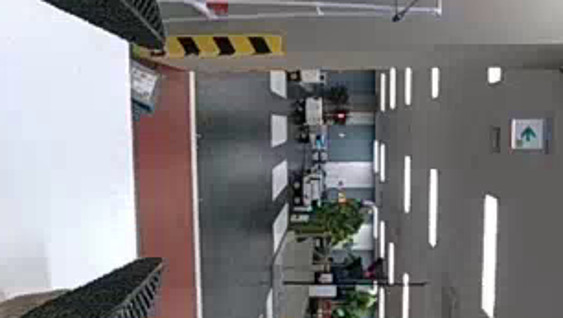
Work out how far the spot at (229,81) is from the camera's viewpoint.
A. 14.1ft B. 7.0ft

A

Work out how far the spot at (289,190) is from the camera's viewpoint.
A. 30.5ft B. 47.6ft

A

Work out how far the spot at (258,78) is from the camera's viewpoint.
A. 37.3ft B. 19.2ft

B

Work out how far the spot at (481,289) is from the camera's viewpoint.
A. 14.2ft B. 28.7ft

A

Work out how far the spot at (265,201) is from the camera's viewpoint.
A. 13.7ft B. 21.0ft

B

Work out how far the spot at (517,70) is from the camera's viewpoint.
A. 16.2ft B. 11.0ft

B

Tell me the distance between the camera and the spot at (254,19).
A. 6.8ft B. 30.4ft C. 14.4ft

A

